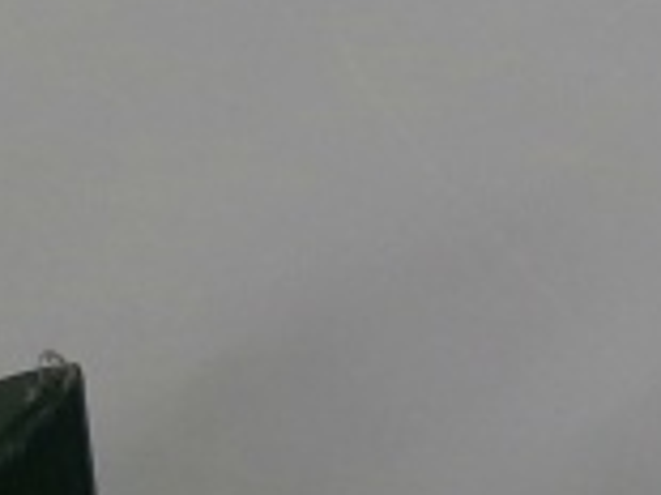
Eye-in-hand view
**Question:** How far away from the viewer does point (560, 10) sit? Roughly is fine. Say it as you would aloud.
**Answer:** ten inches

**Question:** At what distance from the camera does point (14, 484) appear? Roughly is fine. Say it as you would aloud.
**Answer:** three inches

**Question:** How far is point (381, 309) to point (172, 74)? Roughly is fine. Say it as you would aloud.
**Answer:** four inches

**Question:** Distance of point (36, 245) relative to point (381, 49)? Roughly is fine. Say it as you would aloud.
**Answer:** four inches

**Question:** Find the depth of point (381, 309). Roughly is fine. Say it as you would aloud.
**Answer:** eight inches

